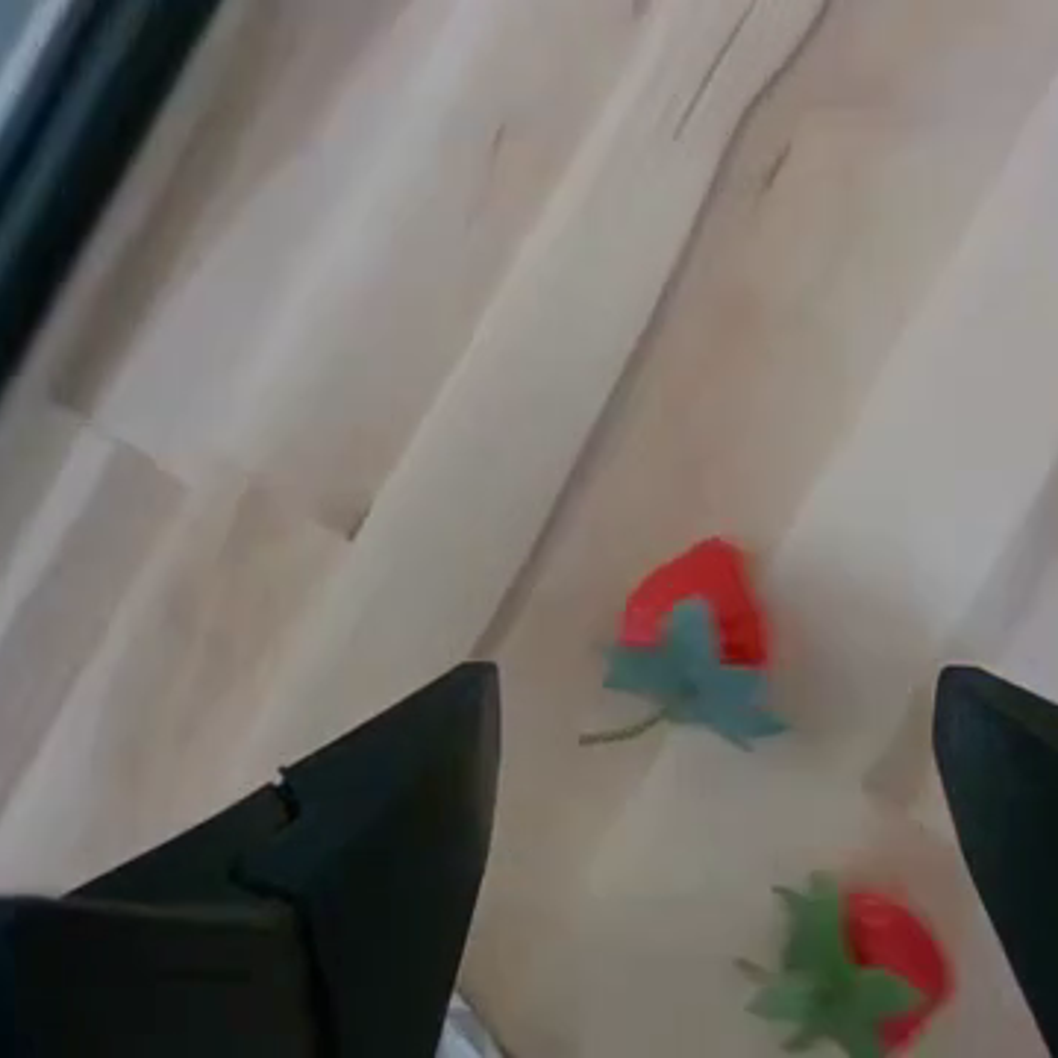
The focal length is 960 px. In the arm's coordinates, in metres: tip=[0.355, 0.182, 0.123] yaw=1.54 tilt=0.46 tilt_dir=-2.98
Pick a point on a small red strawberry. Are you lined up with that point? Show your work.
Small red strawberry: at (706, 574)
Going straight down, the gripper lands at: (727, 669)
Error right in the image ≈ -0.005 m
Error up in the image ≈ 0.023 m
Image right, in the arm's axes = (cos(yaw), sin(yaw)) = (cos(1.54), sin(1.54)) = (0.031, 1.000)
Image up, in the arm's axes = (-sin(yaw), cos(yaw)) = (-1.000, 0.031)
Move = error right * image right + error up * image up = -0.005 * (0.031, 1.000) + 0.023 * (-1.000, 0.031) = (-0.023, -0.004) m
Goal = tip + move = (0.355, 0.182) + (-0.023, -0.004) = (0.332, 0.178) m
Length of the move = sqrt((-0.023)^2 + (-0.004)^2) = 0.023 m
Lined up (within 0.02 m)? 0.023 >= 0.02, so no
